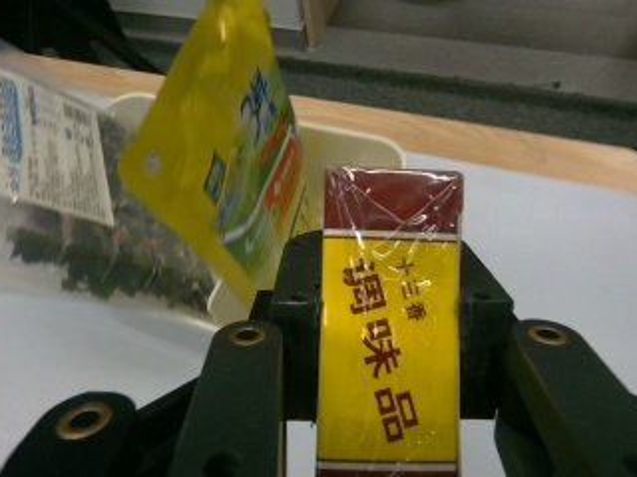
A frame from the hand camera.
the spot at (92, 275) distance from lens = 23.1 cm
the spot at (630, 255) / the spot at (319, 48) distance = 138.9 cm
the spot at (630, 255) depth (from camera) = 31.3 cm
